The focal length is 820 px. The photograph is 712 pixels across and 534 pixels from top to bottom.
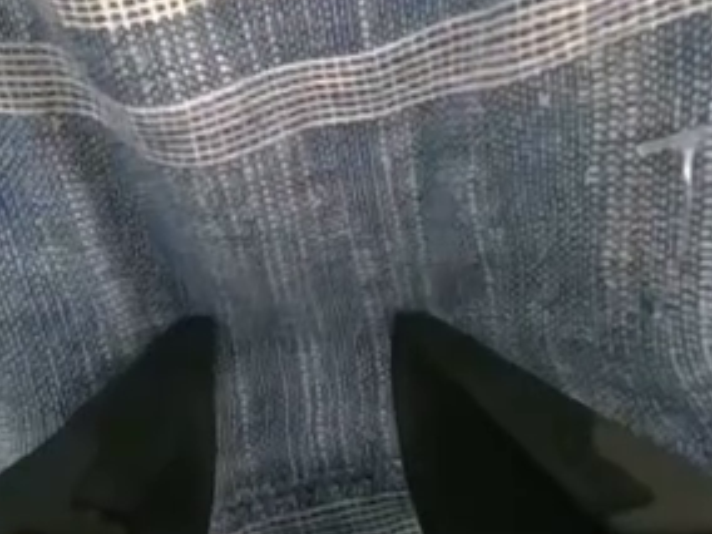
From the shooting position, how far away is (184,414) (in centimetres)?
7.7

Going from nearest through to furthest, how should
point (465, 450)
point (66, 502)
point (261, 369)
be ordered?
1. point (66, 502)
2. point (465, 450)
3. point (261, 369)

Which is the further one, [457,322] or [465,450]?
[457,322]

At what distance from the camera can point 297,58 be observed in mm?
91

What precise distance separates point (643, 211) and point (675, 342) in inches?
0.74

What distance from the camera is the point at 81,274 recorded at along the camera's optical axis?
103mm

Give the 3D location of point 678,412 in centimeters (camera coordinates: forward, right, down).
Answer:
(11.4, 4.1, 1.9)

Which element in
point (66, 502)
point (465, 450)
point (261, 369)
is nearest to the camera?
point (66, 502)

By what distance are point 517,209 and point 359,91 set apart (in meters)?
0.025

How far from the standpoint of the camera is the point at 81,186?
0.099 m

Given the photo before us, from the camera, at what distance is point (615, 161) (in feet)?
0.324

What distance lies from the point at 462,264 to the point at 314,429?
0.102 feet

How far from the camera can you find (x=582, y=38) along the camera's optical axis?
0.299 ft

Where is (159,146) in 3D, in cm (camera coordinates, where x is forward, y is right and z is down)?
(9.1, -2.3, -1.4)

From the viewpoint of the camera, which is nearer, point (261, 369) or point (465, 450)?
point (465, 450)

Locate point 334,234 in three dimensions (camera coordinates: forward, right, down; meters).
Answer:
(0.104, -0.003, -0.004)

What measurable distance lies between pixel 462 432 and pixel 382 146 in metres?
0.035

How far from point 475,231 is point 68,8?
0.186 ft

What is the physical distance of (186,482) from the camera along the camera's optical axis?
78 mm

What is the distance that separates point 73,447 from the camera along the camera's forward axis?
66 millimetres

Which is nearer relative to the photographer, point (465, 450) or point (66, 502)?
point (66, 502)

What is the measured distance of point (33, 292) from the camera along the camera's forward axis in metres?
0.103

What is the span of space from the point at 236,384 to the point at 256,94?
4.1cm
